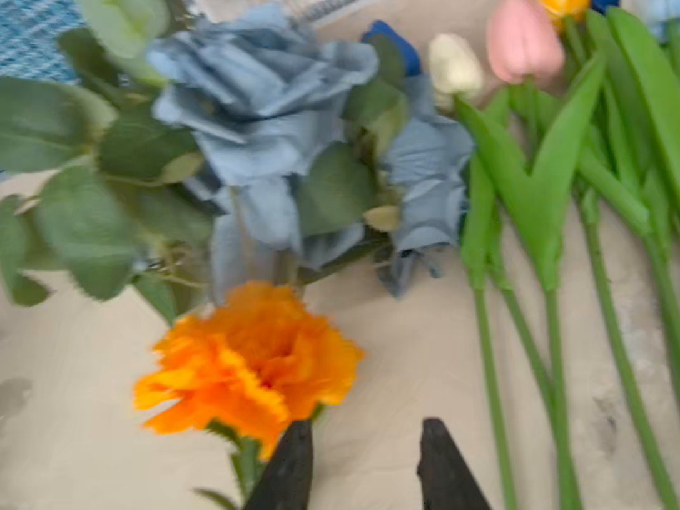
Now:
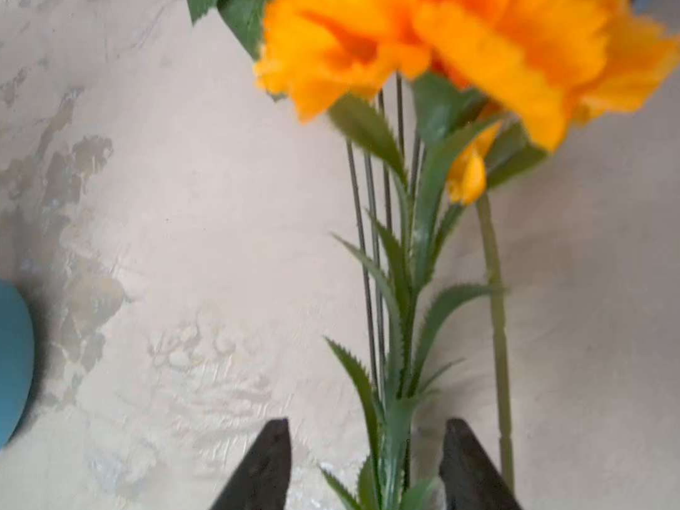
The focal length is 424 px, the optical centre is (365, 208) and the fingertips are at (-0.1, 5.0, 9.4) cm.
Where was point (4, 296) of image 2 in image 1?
out of view
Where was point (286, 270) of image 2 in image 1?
[194, 489]
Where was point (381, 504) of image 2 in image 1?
out of view
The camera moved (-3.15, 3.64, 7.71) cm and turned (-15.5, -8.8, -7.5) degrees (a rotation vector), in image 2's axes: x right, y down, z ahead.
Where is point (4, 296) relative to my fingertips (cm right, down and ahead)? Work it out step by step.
Match in image 1: out of view, so can't triangulate
Estimated depth ≈ 23.6 cm
Right of the camera ≈ -20.2 cm
Down from the camera ≈ 4.6 cm
From the fingertips = (right, down, depth) - fingertips = (-20.2, 4.6, 23.6) - (-0.1, 5.0, 9.4) = (-20.1, -0.4, 14.2) cm
Would closing now pinch that exact spot? no
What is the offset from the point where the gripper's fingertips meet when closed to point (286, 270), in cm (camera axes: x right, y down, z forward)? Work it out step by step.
Match in image 1: (194, 489)
Lens distortion: small, but non-square pixels can throw off triangulation
Estimated depth ≈ 18.6 cm
Right of the camera = (x - centre x) * depth / focal length = (286 - 365) * 18.6 / 424 = -3.5 cm
Down from the camera = (y - centre y) * depth / focal length = (270 - 208) * 18.6 / 424 = 2.7 cm
From the fingertips = (right, down, depth) - fingertips = (-3.5, 2.7, 18.6) - (-0.1, 5.0, 9.4) = (-3.4, -2.3, 9.2) cm
Would closing now pinch that exact spot? no
